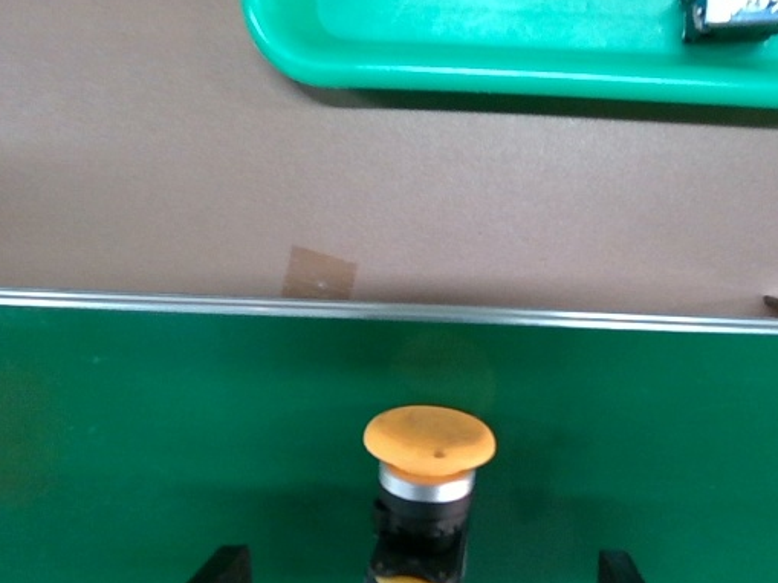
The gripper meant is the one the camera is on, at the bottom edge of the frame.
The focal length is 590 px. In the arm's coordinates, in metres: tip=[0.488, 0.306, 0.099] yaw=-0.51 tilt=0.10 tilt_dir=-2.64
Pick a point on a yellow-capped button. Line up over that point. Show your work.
Yellow-capped button: at (422, 531)
Going straight down, the gripper lands at: (429, 565)
Error right in the picture ≈ -0.002 m
Error up in the picture ≈ 0.008 m
Picture right, in the arm's axes = (cos(yaw), sin(yaw)) = (cos(-0.51), sin(-0.51)) = (0.873, -0.488)
Picture up, in the arm's axes = (-sin(yaw), cos(yaw)) = (0.488, 0.873)
Move = error right × picture right + error up × picture up = -0.002 × (0.873, -0.488) + 0.008 × (0.488, 0.873) = (0.002, 0.008) m
Goal = tip + move = (0.488, 0.306) + (0.002, 0.008) = (0.490, 0.314) m
Distance to move = √(0.002² + 0.008²) = 0.008 m
Lined up before the move (within 0.02 m)? 0.008 < 0.02, so yes
